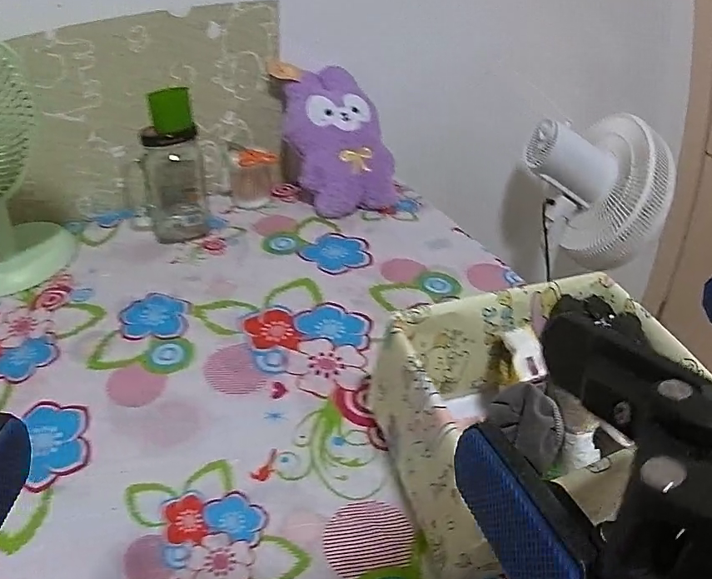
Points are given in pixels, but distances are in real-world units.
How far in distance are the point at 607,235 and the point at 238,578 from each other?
0.764 m

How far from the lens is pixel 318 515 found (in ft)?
1.017

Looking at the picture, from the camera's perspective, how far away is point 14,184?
0.444 meters

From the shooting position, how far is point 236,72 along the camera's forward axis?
669 millimetres

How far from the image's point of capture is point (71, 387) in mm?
387

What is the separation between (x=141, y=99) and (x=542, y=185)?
2.597 ft

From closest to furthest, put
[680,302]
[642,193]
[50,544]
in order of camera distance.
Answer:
[50,544]
[642,193]
[680,302]

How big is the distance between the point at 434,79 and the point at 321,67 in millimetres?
202

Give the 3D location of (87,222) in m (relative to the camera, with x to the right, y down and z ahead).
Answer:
(-0.383, -0.098, 0.662)

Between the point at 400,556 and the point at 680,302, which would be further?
the point at 680,302

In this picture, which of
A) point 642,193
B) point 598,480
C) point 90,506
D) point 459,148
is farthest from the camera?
point 459,148

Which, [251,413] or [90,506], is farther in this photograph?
[251,413]

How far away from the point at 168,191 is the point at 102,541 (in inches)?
16.51

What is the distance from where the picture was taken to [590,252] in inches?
32.50

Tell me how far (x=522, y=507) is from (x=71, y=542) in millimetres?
304

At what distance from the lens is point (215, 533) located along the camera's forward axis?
292 millimetres

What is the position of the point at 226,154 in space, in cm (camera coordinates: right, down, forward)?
(-18.6, -20.0, 72.2)

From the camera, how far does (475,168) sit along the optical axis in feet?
3.037

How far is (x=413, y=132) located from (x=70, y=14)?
0.566 meters

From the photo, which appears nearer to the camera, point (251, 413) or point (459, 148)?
point (251, 413)

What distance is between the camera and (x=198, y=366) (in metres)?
0.425

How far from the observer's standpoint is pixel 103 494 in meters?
0.303

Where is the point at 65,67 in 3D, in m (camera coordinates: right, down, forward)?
(-0.376, -0.303, 0.559)
